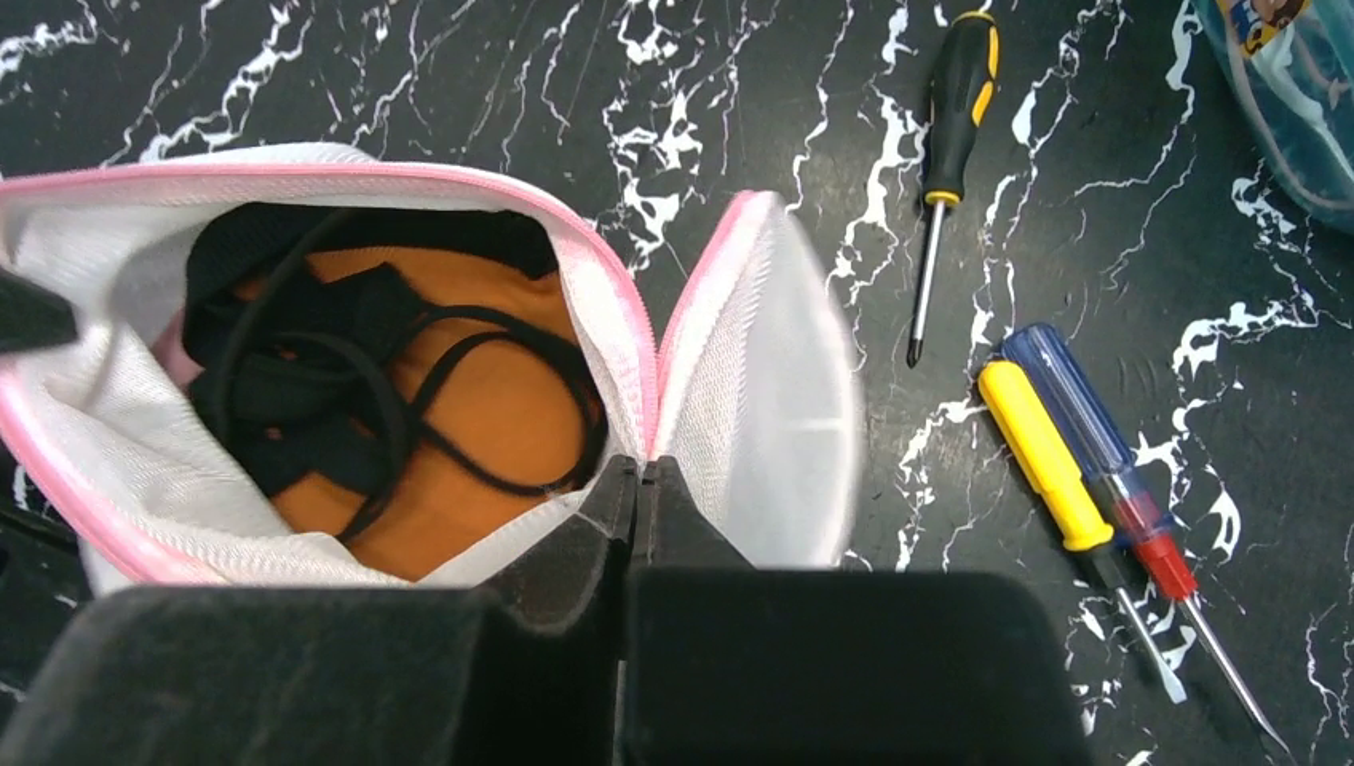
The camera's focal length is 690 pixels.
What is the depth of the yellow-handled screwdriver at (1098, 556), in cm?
26.7
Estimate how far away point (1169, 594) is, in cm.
26.8
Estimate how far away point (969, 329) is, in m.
0.304
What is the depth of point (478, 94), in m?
0.339
